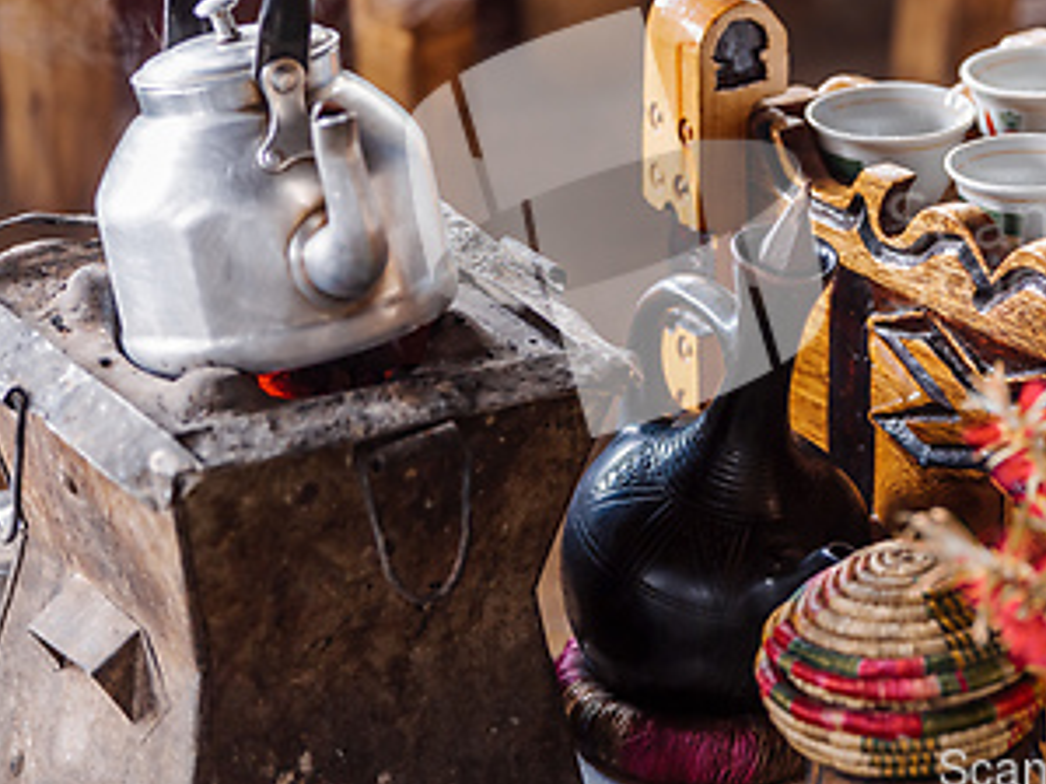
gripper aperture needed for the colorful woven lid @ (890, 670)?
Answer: 0.10 meters.
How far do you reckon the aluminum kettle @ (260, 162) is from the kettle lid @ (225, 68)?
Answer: 0.04 meters.
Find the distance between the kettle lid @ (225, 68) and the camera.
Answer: 1.23 meters.
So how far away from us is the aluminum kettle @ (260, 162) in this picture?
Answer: 1.22 meters.
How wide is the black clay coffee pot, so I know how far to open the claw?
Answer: 0.12 meters.
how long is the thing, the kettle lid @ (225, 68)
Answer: 0.08 meters.
